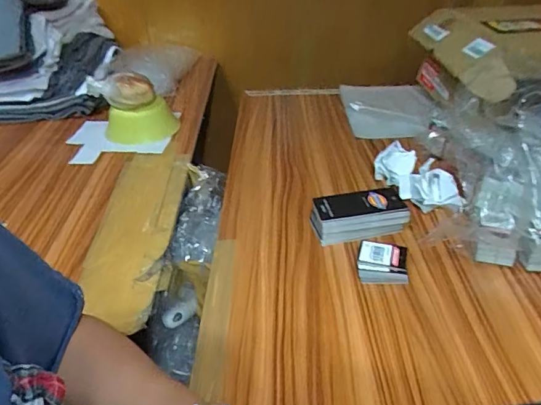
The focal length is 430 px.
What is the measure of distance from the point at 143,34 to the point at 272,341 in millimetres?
1055

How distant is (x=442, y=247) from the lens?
0.496 meters

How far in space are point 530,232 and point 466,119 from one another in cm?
16.8

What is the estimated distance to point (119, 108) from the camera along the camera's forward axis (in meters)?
0.755

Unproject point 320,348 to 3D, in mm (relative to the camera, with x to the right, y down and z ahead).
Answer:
(47, 138, 407)

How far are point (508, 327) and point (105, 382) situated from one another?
38.0 centimetres

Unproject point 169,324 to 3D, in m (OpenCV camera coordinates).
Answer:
(-0.133, 0.161, 0.566)

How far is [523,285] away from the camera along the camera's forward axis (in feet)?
1.543

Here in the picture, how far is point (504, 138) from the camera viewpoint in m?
0.502

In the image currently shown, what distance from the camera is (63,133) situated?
86.3 cm

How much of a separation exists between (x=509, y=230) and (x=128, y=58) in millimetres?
857

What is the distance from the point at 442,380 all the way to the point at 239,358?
7.09 inches

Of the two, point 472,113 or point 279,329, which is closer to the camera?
point 279,329

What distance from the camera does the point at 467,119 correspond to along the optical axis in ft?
1.791

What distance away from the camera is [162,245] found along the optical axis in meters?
0.535

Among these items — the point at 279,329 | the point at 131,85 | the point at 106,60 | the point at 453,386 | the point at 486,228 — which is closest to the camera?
the point at 453,386

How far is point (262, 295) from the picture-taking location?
17.50 inches

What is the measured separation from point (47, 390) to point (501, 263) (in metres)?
0.459

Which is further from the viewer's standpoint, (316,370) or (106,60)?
(106,60)

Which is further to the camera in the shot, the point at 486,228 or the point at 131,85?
the point at 131,85

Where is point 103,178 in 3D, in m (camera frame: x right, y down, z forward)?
(-0.260, -0.038, 0.666)

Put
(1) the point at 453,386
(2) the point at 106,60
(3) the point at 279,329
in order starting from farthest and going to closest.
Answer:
(2) the point at 106,60, (3) the point at 279,329, (1) the point at 453,386

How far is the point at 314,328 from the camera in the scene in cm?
42.5
